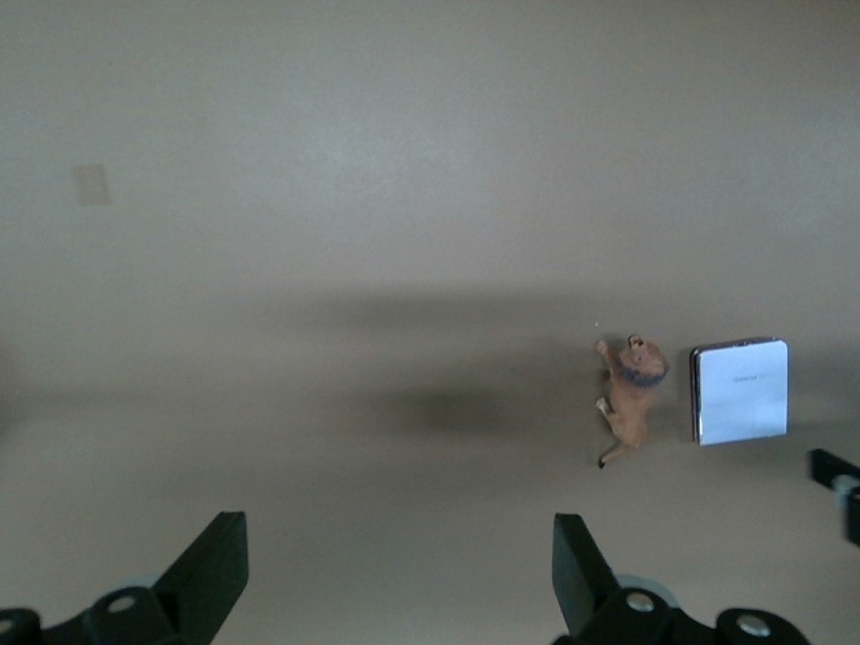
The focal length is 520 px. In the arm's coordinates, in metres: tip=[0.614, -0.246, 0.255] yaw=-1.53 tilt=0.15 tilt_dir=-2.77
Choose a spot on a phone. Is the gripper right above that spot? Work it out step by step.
Phone: pixel (739, 376)
Going straight down, the gripper lands at: (405, 331)
Gap right in the image ≈ 0.278 m
Gap up in the image ≈ -0.046 m
Image right, in the arm's axes = (cos(yaw), sin(yaw)) = (cos(-1.53), sin(-1.53)) = (0.041, -0.999)
Image up, in the arm's axes = (-sin(yaw), cos(yaw)) = (0.999, 0.041)
Move = gap right × image right + gap up × image up = 0.278 × (0.041, -0.999) + (-0.046) × (0.999, 0.041) = (-0.035, -0.280) m
Target = tip + move = (0.614, -0.246) + (-0.035, -0.280) = (0.579, -0.526) m
Length of the move = √((-0.035)² + (-0.280)²) = 0.282 m
Lined up (within 0.02 m)? 0.282 ≥ 0.02, so no
